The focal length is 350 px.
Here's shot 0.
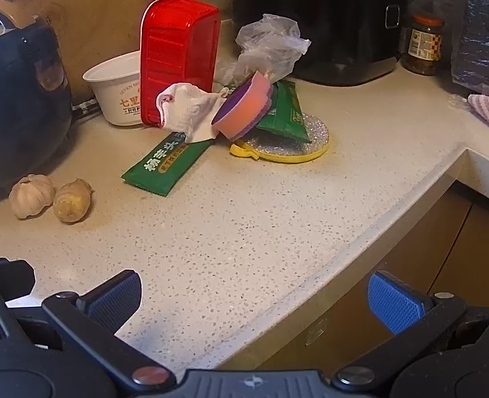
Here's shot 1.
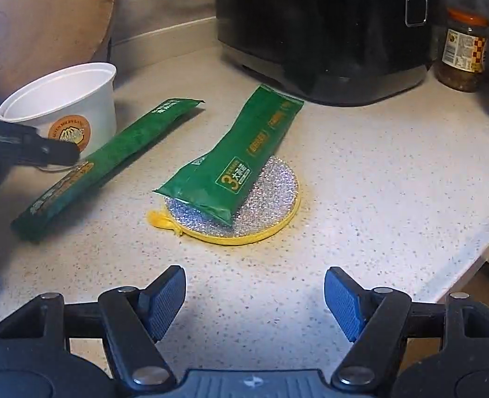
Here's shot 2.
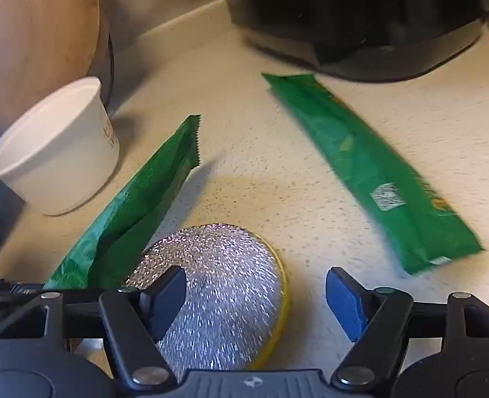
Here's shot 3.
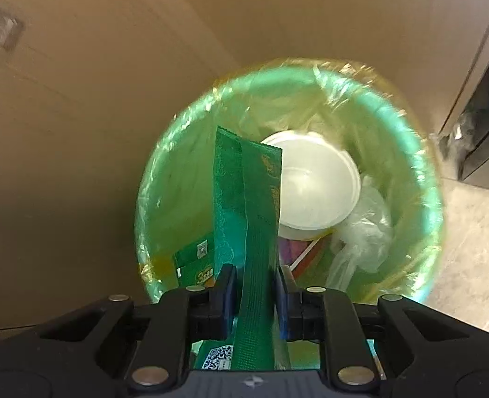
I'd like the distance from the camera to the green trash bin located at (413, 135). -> About 278 millimeters.
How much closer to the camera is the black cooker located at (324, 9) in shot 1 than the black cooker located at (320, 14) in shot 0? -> 140 millimeters.
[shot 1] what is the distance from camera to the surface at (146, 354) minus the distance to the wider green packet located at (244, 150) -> About -204 millimeters.
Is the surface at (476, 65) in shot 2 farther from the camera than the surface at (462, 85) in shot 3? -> No.
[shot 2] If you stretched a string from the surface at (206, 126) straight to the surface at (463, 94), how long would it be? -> About 245 millimeters.
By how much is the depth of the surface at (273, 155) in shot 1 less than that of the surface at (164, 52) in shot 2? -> 189 millimeters.
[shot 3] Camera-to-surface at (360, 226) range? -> About 387 millimeters.
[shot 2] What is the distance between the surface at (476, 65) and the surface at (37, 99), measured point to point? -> About 497 millimeters.
